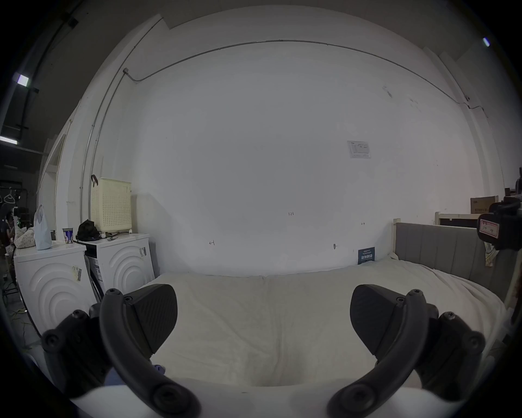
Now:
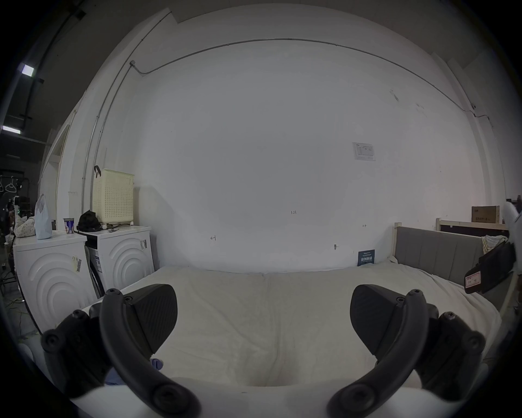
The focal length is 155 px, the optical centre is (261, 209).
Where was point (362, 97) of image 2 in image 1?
[355, 95]
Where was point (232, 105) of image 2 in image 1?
[226, 109]
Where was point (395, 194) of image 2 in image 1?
[393, 191]
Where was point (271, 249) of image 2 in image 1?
[270, 252]
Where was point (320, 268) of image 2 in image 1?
[320, 268]
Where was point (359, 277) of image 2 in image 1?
[359, 276]
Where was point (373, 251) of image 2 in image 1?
[373, 249]
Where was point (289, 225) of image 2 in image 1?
[287, 226]
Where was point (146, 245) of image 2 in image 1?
[145, 253]
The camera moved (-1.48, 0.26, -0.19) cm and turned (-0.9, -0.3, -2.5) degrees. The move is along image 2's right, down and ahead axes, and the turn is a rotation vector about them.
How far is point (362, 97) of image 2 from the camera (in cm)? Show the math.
Same point in image 1: (355, 95)
Lens distortion: too large to triangulate
Estimated depth: about 109.6 cm
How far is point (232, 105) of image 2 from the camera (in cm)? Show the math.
Same point in image 1: (226, 109)
Lens distortion: too large to triangulate
Estimated depth: about 120.3 cm
